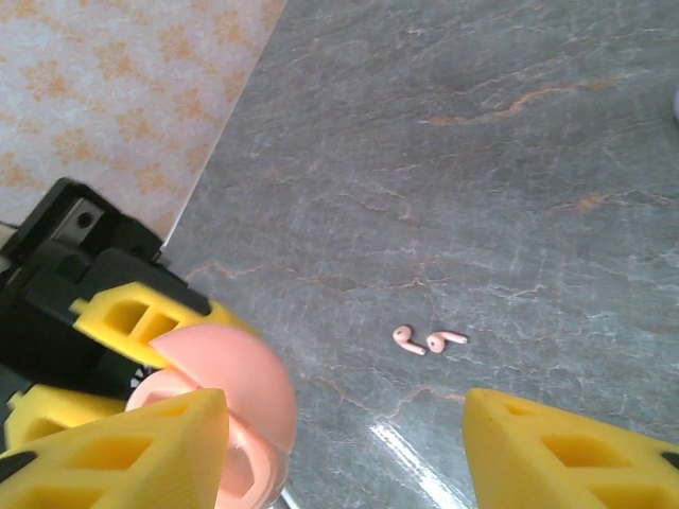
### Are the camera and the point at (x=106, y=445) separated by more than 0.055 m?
yes

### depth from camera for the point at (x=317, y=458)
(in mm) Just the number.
398

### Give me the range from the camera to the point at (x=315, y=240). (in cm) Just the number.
47.5

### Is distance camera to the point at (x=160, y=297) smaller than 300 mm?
yes

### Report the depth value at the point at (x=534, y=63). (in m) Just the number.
0.367

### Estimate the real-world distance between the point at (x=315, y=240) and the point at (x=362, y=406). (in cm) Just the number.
18.8

